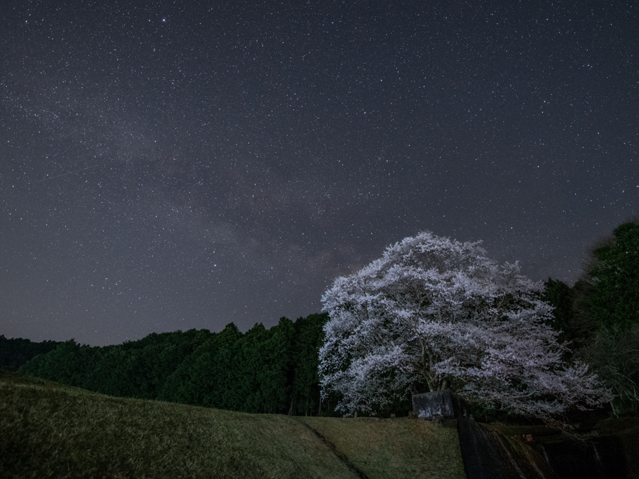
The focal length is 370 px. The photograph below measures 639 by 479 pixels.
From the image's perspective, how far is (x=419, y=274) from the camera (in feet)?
57.9

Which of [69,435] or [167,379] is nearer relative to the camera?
[69,435]

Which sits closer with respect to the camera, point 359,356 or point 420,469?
point 420,469

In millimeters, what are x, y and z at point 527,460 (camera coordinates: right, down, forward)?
(9823, 10437, 17304)

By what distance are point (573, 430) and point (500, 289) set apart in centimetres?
1441

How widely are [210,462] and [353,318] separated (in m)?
12.5

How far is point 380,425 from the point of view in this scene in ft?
49.1

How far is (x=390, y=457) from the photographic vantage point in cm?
1268

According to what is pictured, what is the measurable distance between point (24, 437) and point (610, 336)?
35.3 meters

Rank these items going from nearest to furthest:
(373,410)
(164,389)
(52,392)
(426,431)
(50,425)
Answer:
(50,425), (52,392), (426,431), (373,410), (164,389)

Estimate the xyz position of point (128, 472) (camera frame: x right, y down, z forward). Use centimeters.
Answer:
(-290, 353, 568)

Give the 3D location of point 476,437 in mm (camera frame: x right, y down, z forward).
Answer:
(5947, 7499, 13925)

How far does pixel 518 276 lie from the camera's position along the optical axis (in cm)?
1912

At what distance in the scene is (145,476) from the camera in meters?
5.85

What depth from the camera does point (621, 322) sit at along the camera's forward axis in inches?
1141

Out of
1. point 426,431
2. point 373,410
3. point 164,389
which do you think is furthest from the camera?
point 164,389

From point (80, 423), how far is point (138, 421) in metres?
1.54

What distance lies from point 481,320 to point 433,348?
149 inches

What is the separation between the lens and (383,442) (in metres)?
13.5

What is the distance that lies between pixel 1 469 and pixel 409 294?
16.9 m

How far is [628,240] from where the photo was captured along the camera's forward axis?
30.8 meters

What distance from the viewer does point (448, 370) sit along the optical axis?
1615 cm

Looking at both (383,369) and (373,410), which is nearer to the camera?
(383,369)
